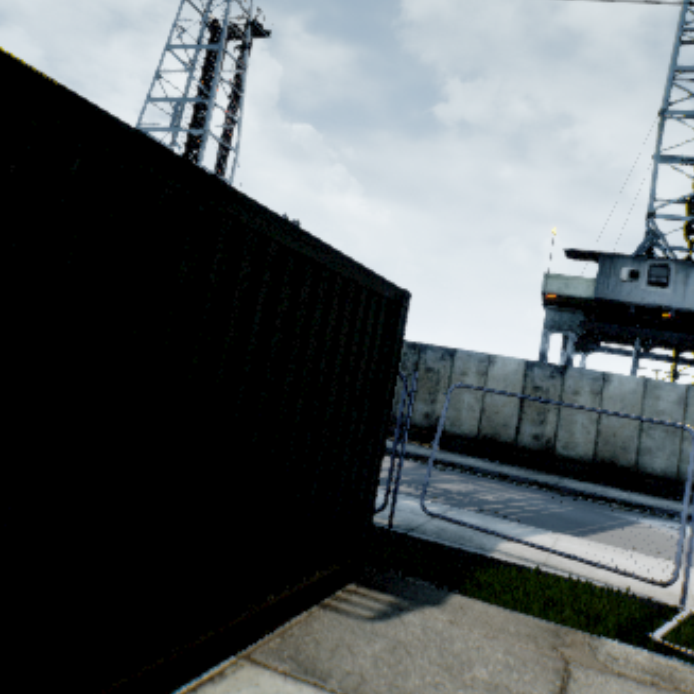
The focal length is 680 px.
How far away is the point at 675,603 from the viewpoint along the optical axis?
844cm

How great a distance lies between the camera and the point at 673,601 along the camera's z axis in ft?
28.0

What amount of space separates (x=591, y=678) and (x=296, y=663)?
8.01 feet

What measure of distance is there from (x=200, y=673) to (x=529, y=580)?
4.92m

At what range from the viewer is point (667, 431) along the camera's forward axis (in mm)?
20715

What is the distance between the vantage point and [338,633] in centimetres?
567

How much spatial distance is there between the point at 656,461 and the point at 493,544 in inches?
515

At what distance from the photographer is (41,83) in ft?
8.81

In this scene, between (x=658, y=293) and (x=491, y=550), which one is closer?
(x=491, y=550)

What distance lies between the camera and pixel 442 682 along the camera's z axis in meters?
5.11

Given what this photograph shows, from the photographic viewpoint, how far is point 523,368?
73.8ft

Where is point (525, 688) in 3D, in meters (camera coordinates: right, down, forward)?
(1.33, 2.49, 5.24)

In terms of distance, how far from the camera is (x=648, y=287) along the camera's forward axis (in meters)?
24.5

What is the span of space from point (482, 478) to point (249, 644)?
48.0 feet

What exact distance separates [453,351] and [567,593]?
15.6 m

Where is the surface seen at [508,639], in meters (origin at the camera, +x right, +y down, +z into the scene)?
(1.43, 2.53, 6.21)

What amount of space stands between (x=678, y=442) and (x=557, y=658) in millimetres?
16820

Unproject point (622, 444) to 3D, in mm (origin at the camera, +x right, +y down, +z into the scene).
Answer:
(8594, 2931, 21160)

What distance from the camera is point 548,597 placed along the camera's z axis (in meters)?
7.65
